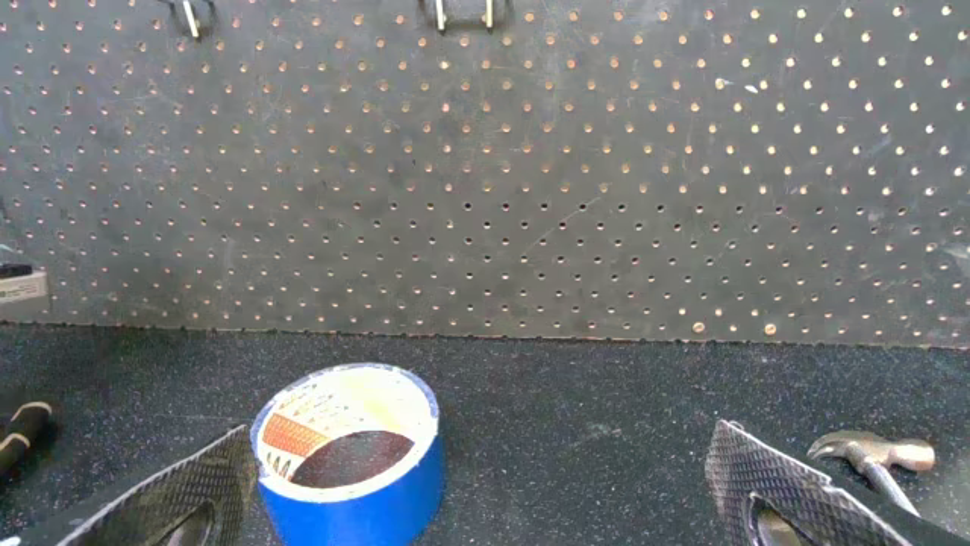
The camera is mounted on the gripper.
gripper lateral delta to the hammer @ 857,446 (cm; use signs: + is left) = -20
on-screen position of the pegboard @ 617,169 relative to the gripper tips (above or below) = above
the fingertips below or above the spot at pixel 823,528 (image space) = above
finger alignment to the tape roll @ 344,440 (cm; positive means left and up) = (9, -15)
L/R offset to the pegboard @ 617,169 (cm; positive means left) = -8
